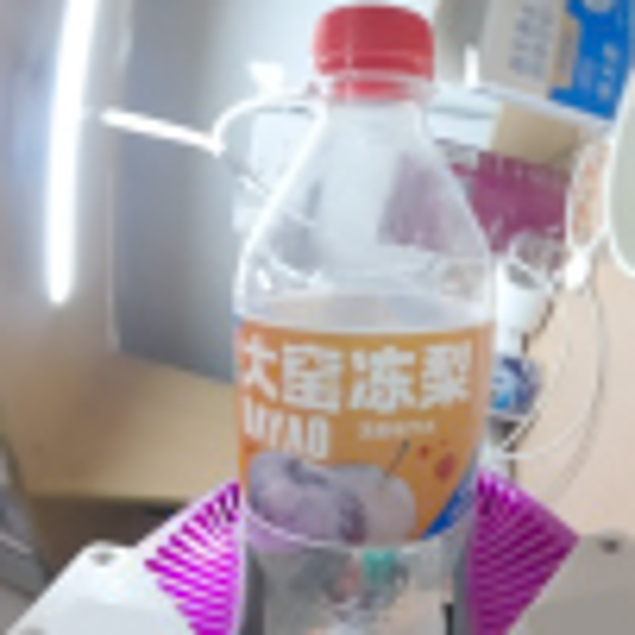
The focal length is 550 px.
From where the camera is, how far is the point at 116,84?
0.504 m

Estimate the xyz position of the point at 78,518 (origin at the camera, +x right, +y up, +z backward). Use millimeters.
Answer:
(-345, -297, -699)

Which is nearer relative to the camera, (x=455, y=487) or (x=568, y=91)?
(x=455, y=487)

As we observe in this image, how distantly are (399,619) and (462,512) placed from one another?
0.027 m

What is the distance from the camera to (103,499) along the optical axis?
547 millimetres

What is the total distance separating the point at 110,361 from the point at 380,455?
671 millimetres

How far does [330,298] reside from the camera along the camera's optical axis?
0.290 feet

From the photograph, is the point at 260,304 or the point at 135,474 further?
the point at 135,474

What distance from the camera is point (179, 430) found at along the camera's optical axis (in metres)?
0.641

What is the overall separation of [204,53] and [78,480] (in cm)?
52.0

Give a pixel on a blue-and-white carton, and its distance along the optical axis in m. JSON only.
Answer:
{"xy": [531, 15], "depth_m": 0.322}

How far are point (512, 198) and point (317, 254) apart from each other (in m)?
0.406

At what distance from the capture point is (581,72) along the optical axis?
328mm

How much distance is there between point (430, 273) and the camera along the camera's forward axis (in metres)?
0.089

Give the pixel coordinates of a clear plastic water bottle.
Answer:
[374,336]

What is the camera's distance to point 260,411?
9.8 cm

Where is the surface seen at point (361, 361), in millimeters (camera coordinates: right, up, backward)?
(7, -7, -88)

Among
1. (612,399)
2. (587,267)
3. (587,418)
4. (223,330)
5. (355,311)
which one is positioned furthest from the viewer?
(223,330)

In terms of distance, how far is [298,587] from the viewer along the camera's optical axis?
0.100 m
